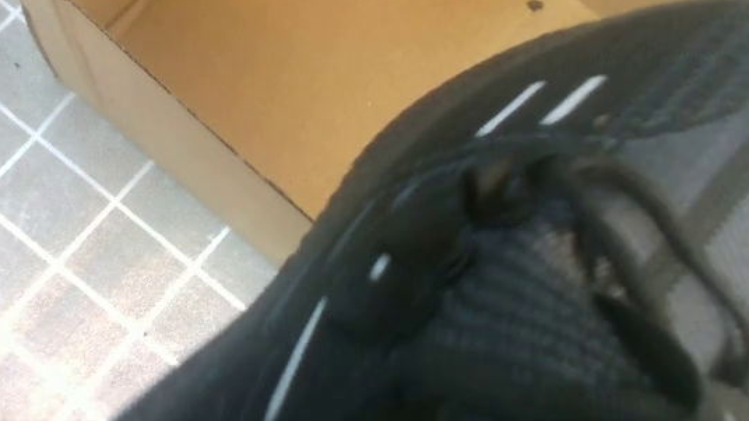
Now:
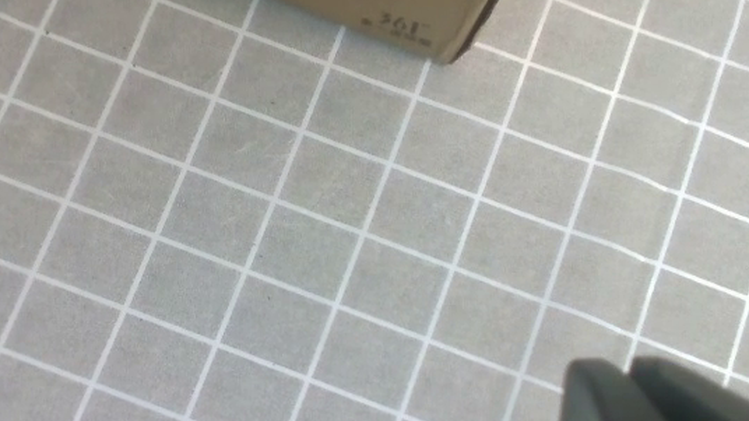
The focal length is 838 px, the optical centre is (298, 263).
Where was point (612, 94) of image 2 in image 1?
out of view
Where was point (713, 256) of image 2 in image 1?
out of view
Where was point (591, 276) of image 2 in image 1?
out of view
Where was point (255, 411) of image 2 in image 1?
out of view
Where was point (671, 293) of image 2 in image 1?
out of view
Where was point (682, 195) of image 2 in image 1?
out of view
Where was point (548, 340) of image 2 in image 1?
out of view
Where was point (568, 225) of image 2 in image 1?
out of view
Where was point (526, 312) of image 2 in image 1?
out of view
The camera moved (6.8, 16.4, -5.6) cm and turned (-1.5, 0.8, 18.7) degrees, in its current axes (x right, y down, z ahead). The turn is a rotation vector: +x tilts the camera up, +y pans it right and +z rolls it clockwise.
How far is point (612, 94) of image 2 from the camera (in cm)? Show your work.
Same point in image 1: out of view, so can't triangulate
Depth ≈ 44.3 cm
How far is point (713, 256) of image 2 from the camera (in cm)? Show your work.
Same point in image 1: out of view, so can't triangulate
Depth ≈ 42.8 cm
